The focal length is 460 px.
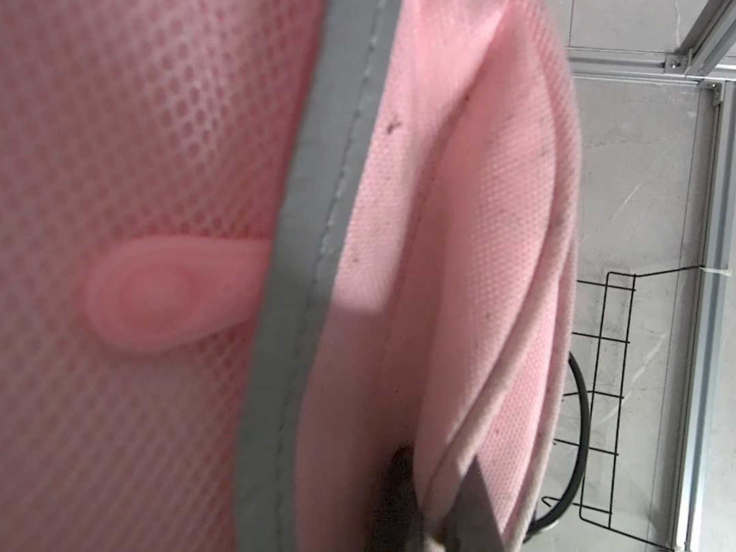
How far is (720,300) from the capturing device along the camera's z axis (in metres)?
0.589

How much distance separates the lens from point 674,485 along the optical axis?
24.74 inches

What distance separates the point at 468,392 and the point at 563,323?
0.026m

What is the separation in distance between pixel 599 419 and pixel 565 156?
0.707 m

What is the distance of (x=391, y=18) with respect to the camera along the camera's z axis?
58 mm

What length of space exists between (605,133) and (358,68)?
73.8 cm

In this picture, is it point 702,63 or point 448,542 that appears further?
point 702,63

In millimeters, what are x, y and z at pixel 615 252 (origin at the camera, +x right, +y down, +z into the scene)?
(387, -34, 661)

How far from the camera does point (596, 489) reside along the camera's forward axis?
0.675 meters

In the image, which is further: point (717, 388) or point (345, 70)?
point (717, 388)

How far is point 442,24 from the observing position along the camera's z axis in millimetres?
64

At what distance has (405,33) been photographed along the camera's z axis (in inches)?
2.43

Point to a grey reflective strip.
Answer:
[328, 169]

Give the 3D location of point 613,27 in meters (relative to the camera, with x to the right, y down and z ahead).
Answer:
(0.347, -0.328, 0.567)

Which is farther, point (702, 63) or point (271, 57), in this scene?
point (702, 63)

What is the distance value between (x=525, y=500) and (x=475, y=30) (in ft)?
0.295

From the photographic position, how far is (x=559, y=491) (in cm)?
69.4

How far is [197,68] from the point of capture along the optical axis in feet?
0.182
